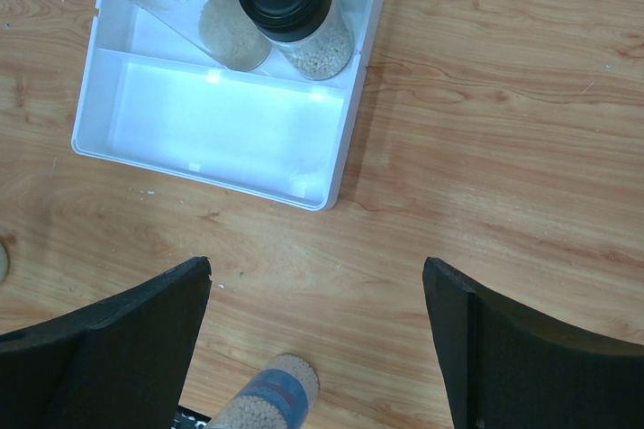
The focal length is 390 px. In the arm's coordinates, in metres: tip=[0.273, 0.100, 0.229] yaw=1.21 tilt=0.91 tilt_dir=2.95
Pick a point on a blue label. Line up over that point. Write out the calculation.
Blue label: at (274, 385)
Where the gripper would land: (375, 242)
Gap right in the image: about -0.076 m
Gap up in the image: about -0.114 m
Image right, in the arm's axes = (cos(yaw), sin(yaw)) = (cos(1.21), sin(1.21)) = (0.353, 0.936)
Image up, in the arm's axes = (-sin(yaw), cos(yaw)) = (-0.936, 0.353)
Move = gap right * image right + gap up * image up = -0.076 * (0.353, 0.936) + (-0.114) * (-0.936, 0.353) = (0.080, -0.111) m
Goal = tip + move = (0.273, 0.100) + (0.080, -0.111) = (0.353, -0.011) m
Length of the move = sqrt(0.080^2 + (-0.111)^2) = 0.137 m
Lined up before the move (within 0.02 m)? 0.137 >= 0.02, so no
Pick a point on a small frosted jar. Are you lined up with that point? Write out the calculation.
Small frosted jar: at (301, 24)
Where the gripper would land: (375, 242)
Gap right in the image: about -0.036 m
Gap up in the image: about 0.149 m
Image right, in the arm's axes = (cos(yaw), sin(yaw)) = (cos(1.21), sin(1.21)) = (0.353, 0.936)
Image up, in the arm's axes = (-sin(yaw), cos(yaw)) = (-0.936, 0.353)
Move = gap right * image right + gap up * image up = -0.036 * (0.353, 0.936) + 0.149 * (-0.936, 0.353) = (-0.152, 0.019) m
Goal = tip + move = (0.273, 0.100) + (-0.152, 0.019) = (0.121, 0.119) m
Length of the move = sqrt((-0.152)^2 + 0.019^2) = 0.153 m
Lined up (within 0.02 m)? 0.153 >= 0.02, so no
